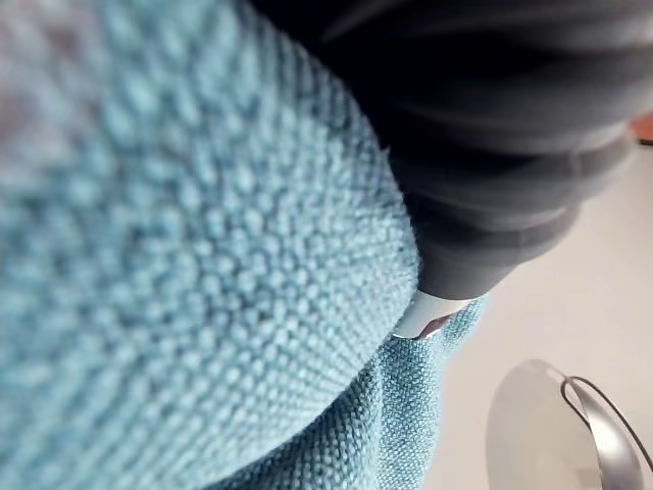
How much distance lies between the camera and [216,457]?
0.206 feet

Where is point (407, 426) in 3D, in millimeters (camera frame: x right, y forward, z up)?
(25, 105, -58)

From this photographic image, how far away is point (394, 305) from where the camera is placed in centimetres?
8.2

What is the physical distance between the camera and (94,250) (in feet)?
0.155

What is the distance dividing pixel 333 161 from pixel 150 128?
0.031 m

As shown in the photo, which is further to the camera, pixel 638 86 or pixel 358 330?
pixel 358 330

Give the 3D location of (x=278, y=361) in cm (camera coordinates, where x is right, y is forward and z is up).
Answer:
(-1.2, 6.4, -2.2)

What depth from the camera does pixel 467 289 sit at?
0.079 m

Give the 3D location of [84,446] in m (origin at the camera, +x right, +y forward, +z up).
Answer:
(-0.040, 0.049, -0.030)

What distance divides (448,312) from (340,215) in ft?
0.153

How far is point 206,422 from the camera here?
2.33 inches

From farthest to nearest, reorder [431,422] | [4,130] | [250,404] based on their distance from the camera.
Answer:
[431,422] → [250,404] → [4,130]

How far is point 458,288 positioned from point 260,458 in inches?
2.53

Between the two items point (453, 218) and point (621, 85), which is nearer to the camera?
point (621, 85)

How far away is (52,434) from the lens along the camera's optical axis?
4.6 centimetres

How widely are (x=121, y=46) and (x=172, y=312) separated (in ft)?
0.134

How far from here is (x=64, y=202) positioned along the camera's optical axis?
0.045 metres

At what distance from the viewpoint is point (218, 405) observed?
0.059m

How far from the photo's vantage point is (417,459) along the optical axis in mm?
105

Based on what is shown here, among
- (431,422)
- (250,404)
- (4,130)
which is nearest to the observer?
(4,130)

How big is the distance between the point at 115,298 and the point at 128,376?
13 mm

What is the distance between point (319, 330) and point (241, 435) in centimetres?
2.6

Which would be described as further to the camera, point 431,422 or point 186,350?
point 431,422
